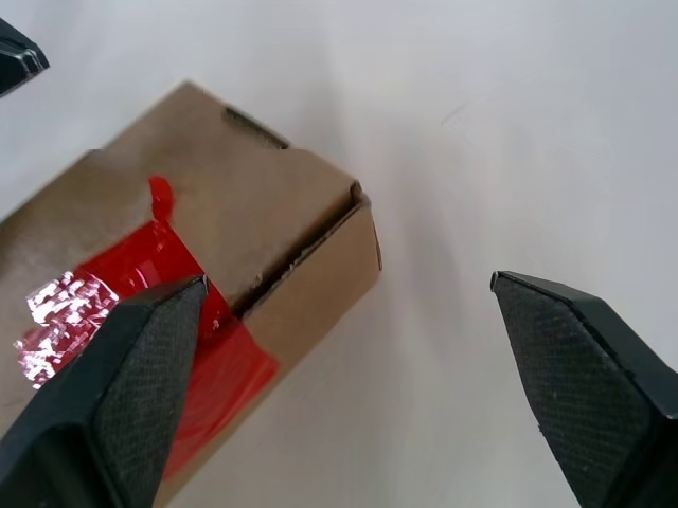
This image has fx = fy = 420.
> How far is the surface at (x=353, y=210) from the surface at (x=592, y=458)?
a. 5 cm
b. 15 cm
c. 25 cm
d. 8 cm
d. 8 cm
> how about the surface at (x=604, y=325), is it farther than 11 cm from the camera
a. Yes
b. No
b. No
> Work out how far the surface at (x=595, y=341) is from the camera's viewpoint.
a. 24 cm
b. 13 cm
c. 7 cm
c. 7 cm
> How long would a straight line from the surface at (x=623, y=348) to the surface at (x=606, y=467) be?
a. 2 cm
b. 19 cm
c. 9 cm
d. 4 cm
a. 2 cm
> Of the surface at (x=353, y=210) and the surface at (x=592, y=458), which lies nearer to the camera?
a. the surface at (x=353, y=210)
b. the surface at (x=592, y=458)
b. the surface at (x=592, y=458)
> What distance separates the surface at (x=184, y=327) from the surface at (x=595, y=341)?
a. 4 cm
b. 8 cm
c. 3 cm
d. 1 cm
b. 8 cm
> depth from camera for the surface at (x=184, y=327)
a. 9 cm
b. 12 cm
a. 9 cm
